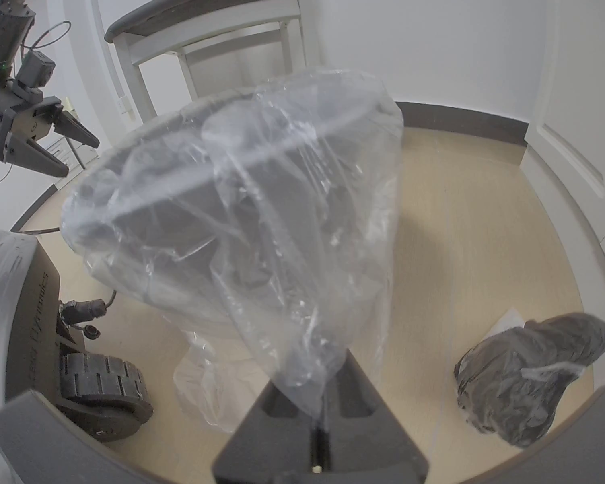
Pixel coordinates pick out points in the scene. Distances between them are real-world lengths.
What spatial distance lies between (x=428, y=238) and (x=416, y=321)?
0.151 metres

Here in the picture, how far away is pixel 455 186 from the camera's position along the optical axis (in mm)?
389

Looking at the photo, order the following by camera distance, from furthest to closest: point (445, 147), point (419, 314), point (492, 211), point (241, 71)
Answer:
1. point (241, 71)
2. point (445, 147)
3. point (492, 211)
4. point (419, 314)

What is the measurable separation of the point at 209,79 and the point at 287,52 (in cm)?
31.2

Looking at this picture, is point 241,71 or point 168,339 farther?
point 241,71

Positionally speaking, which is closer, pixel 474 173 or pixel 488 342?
pixel 488 342

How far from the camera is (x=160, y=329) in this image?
0.915ft

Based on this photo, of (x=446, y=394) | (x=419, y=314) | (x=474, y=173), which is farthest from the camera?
(x=474, y=173)

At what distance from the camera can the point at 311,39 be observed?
55.8 cm

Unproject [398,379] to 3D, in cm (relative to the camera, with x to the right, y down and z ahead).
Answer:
(10.4, 15.4, 19.3)

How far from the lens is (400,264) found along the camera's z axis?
29.4 cm

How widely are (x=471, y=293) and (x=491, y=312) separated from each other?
39 mm

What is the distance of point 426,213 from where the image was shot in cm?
35.2

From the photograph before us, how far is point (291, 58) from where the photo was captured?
53.6 centimetres

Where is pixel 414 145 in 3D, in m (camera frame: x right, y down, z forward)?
(0.343, -0.294, 0.546)

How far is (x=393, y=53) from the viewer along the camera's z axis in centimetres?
49.1

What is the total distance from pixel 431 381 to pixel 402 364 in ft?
0.126

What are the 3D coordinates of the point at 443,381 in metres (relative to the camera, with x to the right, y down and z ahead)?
(0.154, 0.159, 0.177)

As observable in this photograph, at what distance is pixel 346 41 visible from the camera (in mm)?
519

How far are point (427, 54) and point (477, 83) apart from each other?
195 mm

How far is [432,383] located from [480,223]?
301 mm

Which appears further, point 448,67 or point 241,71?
point 241,71

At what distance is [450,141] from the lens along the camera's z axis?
21.43 inches
